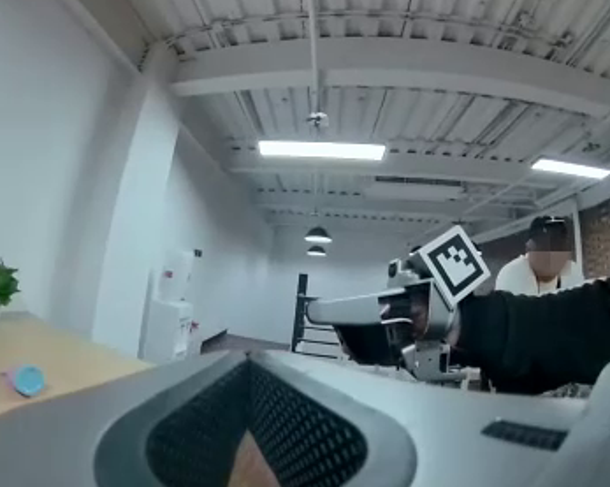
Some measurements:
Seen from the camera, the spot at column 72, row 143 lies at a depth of 148.0 cm.
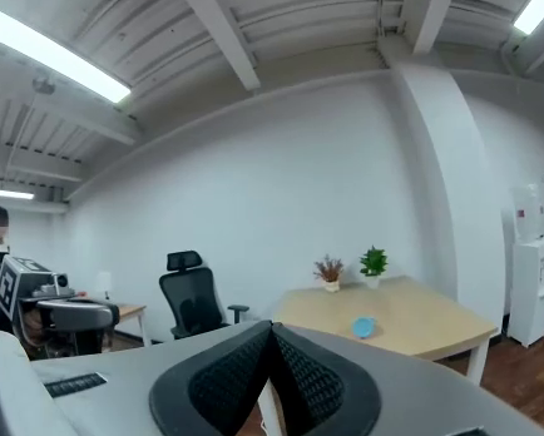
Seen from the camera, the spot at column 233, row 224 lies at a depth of 214.1 cm.
